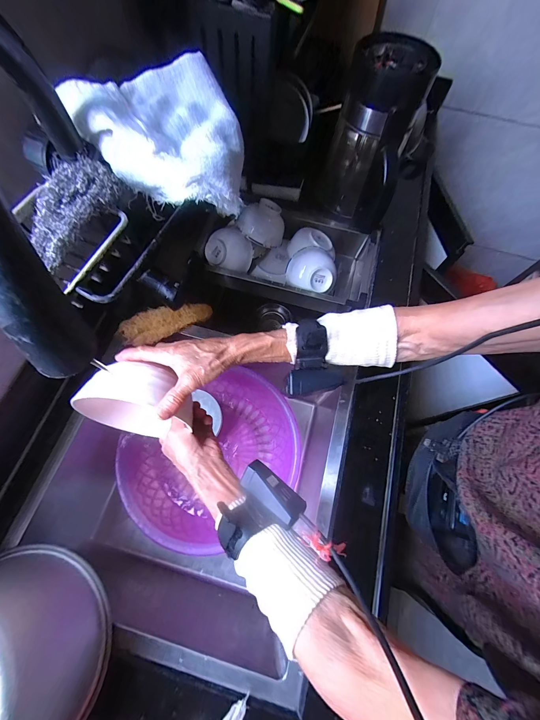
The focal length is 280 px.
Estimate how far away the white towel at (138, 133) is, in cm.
30.3
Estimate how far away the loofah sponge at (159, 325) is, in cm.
51.2
